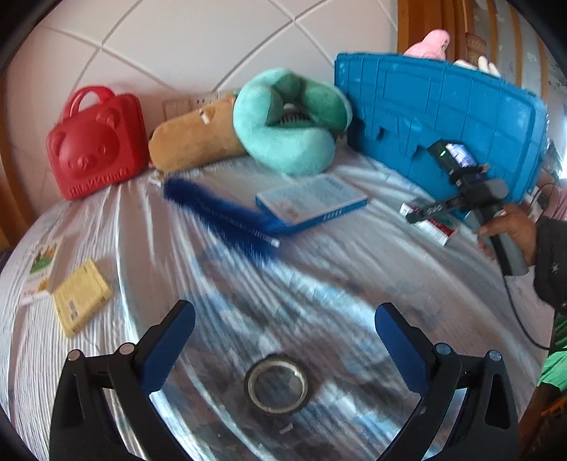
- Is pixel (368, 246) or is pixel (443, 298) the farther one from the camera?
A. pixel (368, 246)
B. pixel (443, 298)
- A. pixel (368, 246)
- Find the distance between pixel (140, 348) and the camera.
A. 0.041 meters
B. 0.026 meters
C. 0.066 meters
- C. 0.066 meters
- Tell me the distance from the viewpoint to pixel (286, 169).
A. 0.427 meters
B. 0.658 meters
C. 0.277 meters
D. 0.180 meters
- A. 0.427 meters
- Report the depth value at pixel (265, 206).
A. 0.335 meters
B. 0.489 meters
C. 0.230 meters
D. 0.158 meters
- A. 0.335 meters
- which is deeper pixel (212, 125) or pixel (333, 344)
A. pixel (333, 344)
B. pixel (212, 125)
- B. pixel (212, 125)
